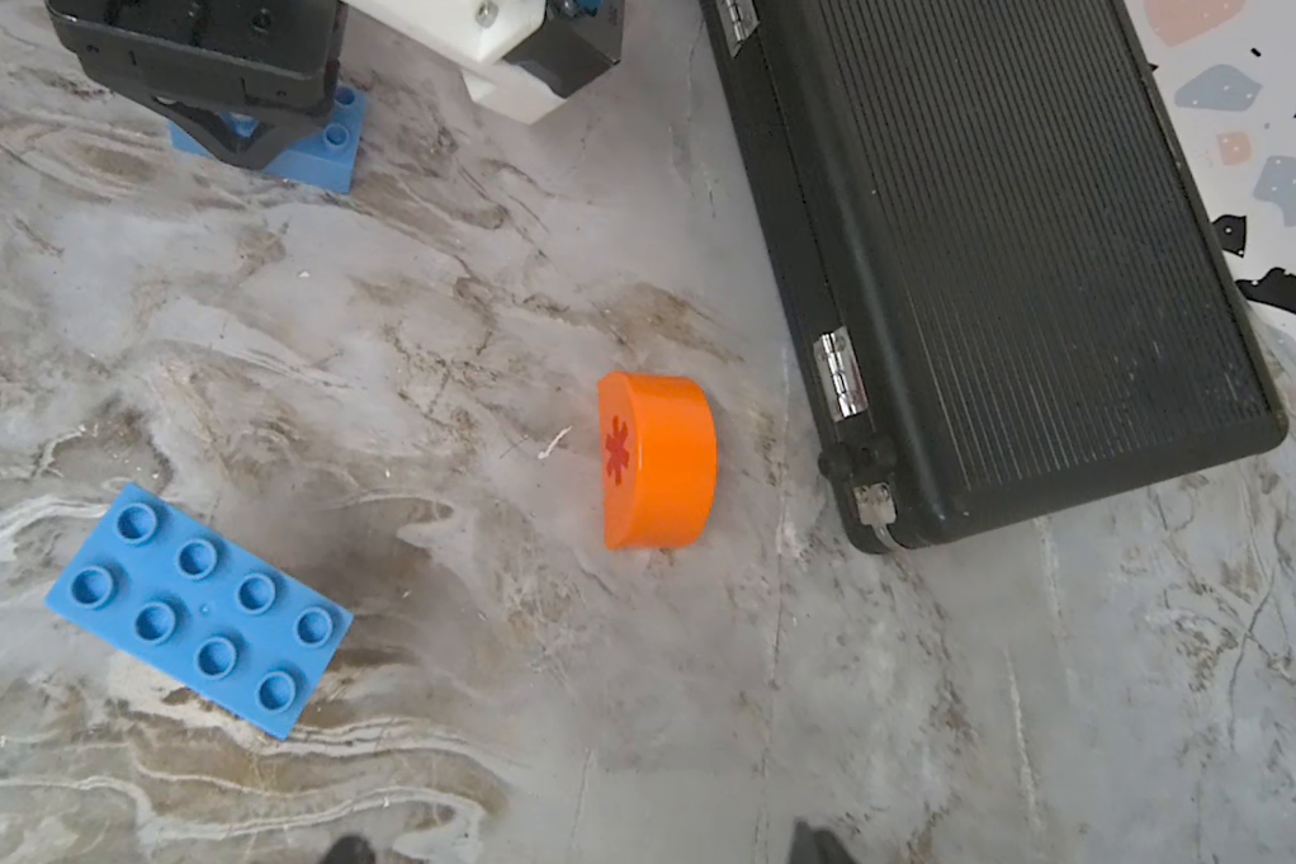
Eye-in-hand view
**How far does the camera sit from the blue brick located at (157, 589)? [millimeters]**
Approx. 206 millimeters.

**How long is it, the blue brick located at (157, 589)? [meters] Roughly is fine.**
Approx. 0.06 meters.

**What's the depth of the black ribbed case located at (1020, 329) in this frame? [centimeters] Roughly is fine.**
Approx. 34 centimeters.

